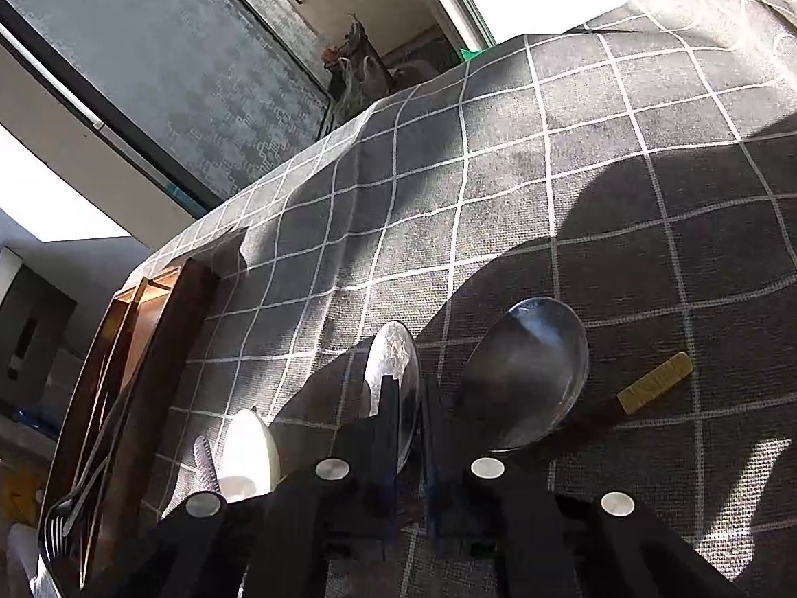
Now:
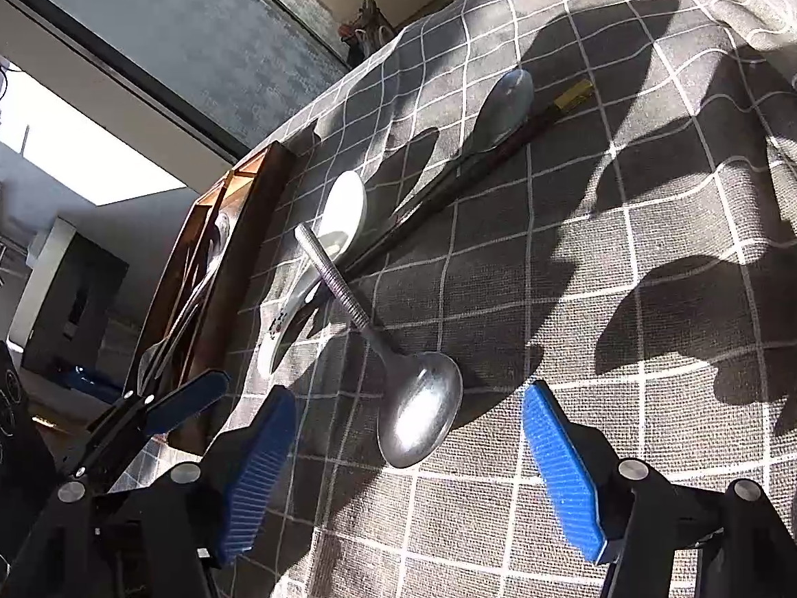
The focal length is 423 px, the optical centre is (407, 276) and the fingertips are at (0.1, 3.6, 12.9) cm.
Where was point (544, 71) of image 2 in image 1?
[599, 275]
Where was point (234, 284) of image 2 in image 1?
[141, 450]
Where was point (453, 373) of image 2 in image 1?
out of view
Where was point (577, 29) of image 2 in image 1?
[662, 193]
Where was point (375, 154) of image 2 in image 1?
[305, 346]
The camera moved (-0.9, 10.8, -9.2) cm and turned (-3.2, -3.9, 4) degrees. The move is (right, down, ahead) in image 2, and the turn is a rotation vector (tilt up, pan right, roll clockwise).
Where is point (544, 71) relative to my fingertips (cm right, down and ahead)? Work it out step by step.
Match in image 1: (599, 275)
Lens distortion: too large to triangulate
Depth by eye ≈ 21.3 cm
Right of the camera ≈ 7.9 cm
Down from the camera ≈ -11.8 cm
Offset = (right, down, depth) − fingertips = (7.9, -11.8, 21.3) − (0.1, 3.6, 12.9) = (7.8, -15.4, 8.4) cm
Would closing now pinch that exact spot? no
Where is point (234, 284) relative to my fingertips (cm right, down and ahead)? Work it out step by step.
Match in image 1: (141, 450)
Lens distortion: too large to triangulate
Depth by eye ≈ 30.8 cm
Right of the camera ≈ -13.4 cm
Down from the camera ≈ 0.6 cm
Offset = (right, down, depth) − fingertips = (-13.4, 0.6, 30.8) − (0.1, 3.6, 12.9) = (-13.5, -3.0, 17.9) cm
Would closing now pinch that exact spot? no
